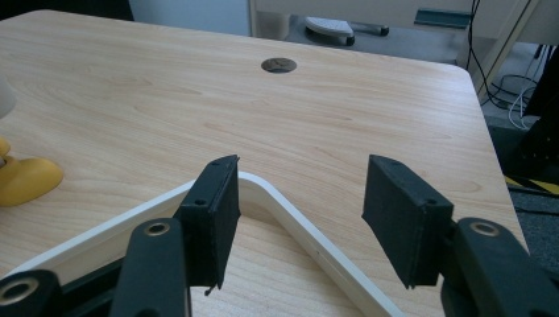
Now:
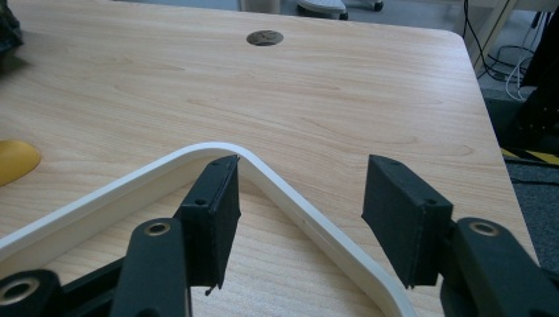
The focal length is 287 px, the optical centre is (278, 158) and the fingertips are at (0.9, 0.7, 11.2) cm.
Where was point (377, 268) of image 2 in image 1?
[388, 303]
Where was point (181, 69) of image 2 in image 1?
[198, 93]
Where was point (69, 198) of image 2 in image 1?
[89, 218]
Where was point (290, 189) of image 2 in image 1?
[302, 217]
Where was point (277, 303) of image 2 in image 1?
out of view
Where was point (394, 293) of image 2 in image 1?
out of view
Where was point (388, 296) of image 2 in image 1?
out of view
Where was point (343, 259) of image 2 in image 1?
[355, 293]
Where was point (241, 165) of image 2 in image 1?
[254, 190]
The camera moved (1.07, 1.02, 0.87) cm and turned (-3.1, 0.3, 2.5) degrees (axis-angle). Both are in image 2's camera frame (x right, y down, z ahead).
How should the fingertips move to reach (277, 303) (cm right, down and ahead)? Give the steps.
In image 1: out of view, so can't triangulate
Depth by eye ≈ 15.2 cm
Right of the camera = (x - centre x) · depth / focal length = (277 - 278) · 15.2 / 287 = -0.1 cm
Down from the camera = (y - centre y) · depth / focal length = (303 - 158) · 15.2 / 287 = 7.7 cm
From the fingertips = (right, down, depth) - fingertips = (-0.1, 7.7, 15.2) - (0.9, 0.7, 11.2) = (-1.0, 7.0, 4.0) cm
Between the fingers? no
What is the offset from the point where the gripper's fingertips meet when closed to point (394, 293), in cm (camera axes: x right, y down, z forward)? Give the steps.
In image 1: out of view, so can't triangulate
Depth by eye ≈ 13.0 cm
Right of the camera = (x - centre x) · depth / focal length = (394 - 278) · 13.0 / 287 = 5.3 cm
Down from the camera = (y - centre y) · depth / focal length = (293 - 158) · 13.0 / 287 = 6.1 cm
From the fingertips = (right, down, depth) - fingertips = (5.3, 6.1, 13.0) - (0.9, 0.7, 11.2) = (4.4, 5.4, 1.8) cm
Between the fingers? no
